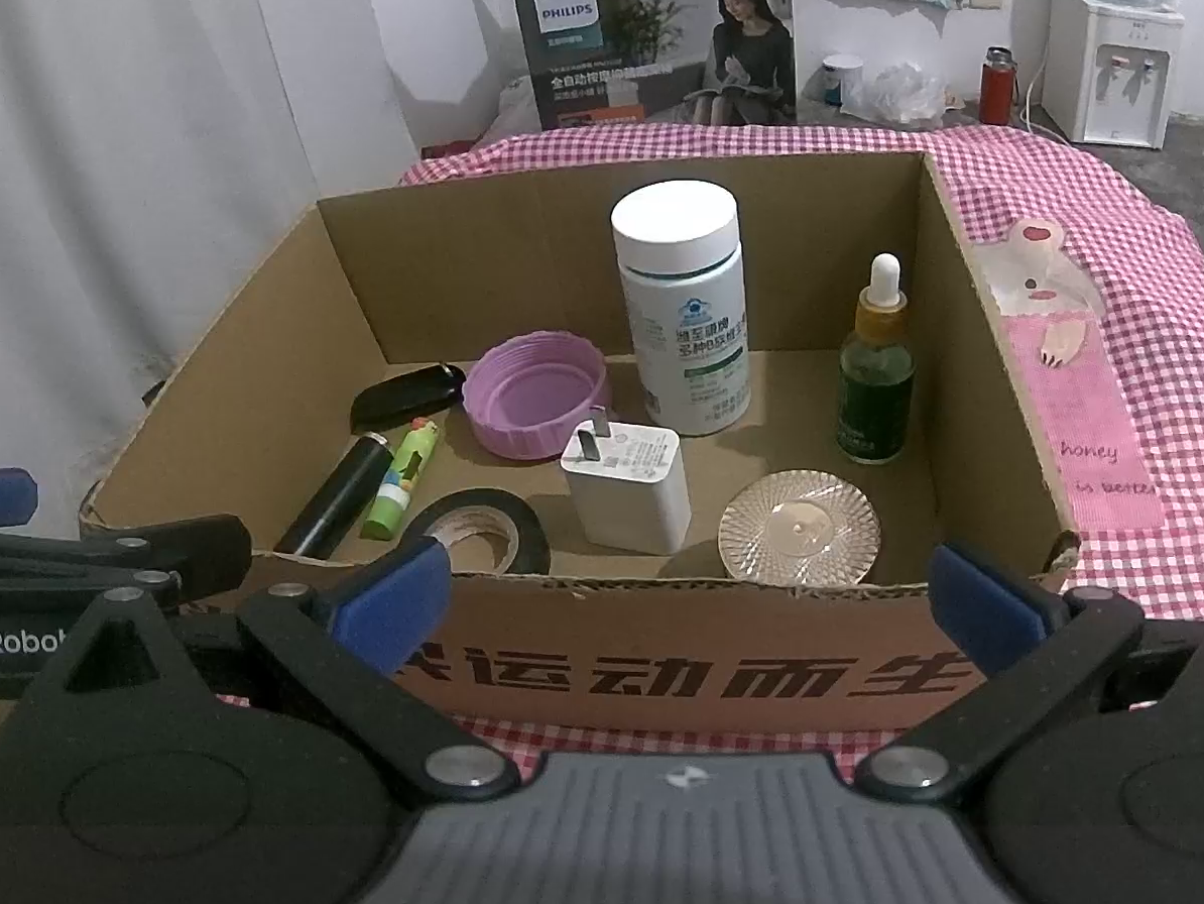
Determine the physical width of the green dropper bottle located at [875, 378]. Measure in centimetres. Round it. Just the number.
3
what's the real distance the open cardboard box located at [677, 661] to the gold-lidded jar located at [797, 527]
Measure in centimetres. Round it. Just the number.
9
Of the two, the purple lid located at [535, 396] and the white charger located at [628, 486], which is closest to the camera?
white charger
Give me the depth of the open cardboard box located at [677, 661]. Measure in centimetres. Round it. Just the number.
21
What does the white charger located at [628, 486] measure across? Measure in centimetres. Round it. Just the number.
5
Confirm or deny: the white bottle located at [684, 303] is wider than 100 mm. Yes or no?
No
